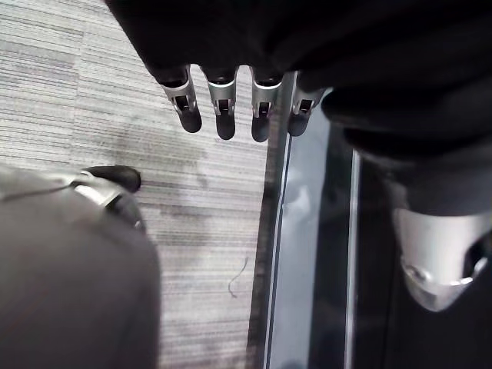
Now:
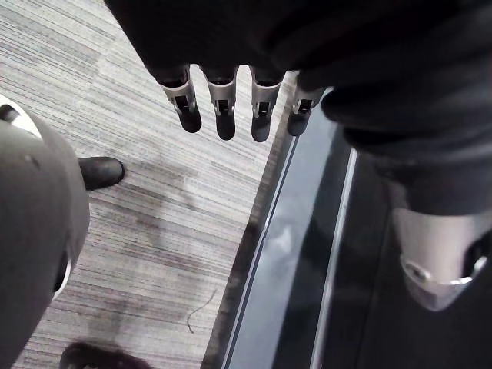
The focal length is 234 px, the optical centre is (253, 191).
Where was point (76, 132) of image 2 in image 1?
[79, 143]
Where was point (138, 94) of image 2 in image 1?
[124, 88]
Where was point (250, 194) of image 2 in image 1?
[261, 162]
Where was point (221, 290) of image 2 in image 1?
[253, 256]
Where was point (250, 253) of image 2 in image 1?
[272, 217]
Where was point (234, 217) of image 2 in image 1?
[249, 188]
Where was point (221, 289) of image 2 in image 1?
[252, 256]
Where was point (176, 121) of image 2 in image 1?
[169, 107]
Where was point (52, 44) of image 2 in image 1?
[25, 59]
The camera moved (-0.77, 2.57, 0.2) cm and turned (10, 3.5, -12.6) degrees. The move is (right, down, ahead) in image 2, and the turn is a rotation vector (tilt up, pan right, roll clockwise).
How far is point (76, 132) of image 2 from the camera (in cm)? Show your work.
In image 1: (79, 143)
Lens distortion: small
Corrected for the turn = (79, 143) rotated by (-10, -3.5, 12.6) degrees = (73, 144)
Parallax in y = 144 - 132 = 12 px
Pixels from centre = 144 - 191 = -47 px
Depth = (focal length * move down - pixels from centre * move ahead) / parallax = (234 * 2.57 - (-47) * 0.2) / 12 = (601.38 - (-9.4)) / 12 = 610.78 / 12 = 50.9 cm
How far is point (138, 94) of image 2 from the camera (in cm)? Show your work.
In image 1: (124, 88)
Lens distortion: small
Corrected for the turn = (124, 88) rotated by (-10, -3.5, 12.6) degrees = (135, 105)
Parallax in y = 105 - 94 = 11 px
Pixels from centre = 105 - 191 = -86 px
Depth = (focal length * move down - pixels from centre * move ahead) / parallax = (234 * 2.57 - (-86) * 0.2) / 11 = (601.38 - (-17.2)) / 11 = 618.58 / 11 = 56.2 cm
